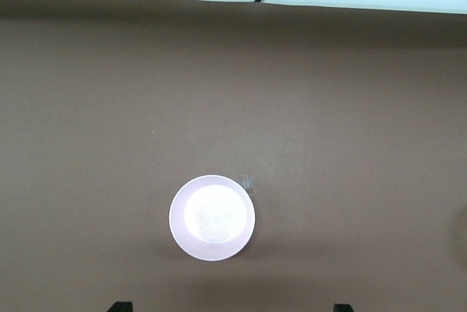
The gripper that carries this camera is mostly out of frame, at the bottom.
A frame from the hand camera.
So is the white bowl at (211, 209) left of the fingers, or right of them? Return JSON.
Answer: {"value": "left"}
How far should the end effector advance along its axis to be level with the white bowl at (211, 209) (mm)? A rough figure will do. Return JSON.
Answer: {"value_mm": 352}
